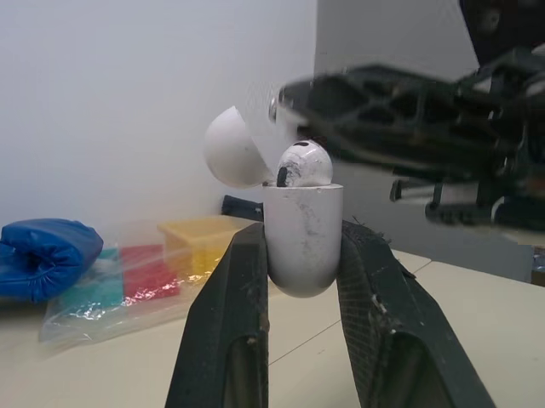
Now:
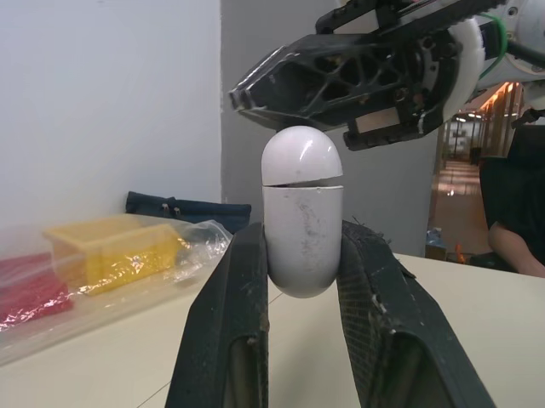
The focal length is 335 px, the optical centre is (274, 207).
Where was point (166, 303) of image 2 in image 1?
hidden
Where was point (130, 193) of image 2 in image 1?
[226, 196]
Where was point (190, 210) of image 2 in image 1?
hidden
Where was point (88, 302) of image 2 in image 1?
[193, 290]
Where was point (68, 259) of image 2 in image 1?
[179, 251]
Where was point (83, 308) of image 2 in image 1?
[191, 294]
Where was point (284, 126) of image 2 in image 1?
moved
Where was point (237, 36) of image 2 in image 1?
[332, 50]
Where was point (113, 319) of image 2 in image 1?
hidden
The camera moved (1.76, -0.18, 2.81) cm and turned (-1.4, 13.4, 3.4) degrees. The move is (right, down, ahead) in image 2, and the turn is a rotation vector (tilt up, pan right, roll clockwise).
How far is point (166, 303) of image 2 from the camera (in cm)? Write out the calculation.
Same point in image 1: hidden, so can't triangulate
Depth ≈ 44.4 cm
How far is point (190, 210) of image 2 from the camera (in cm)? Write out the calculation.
Same point in image 1: hidden, so can't triangulate
Depth ≈ 69.6 cm
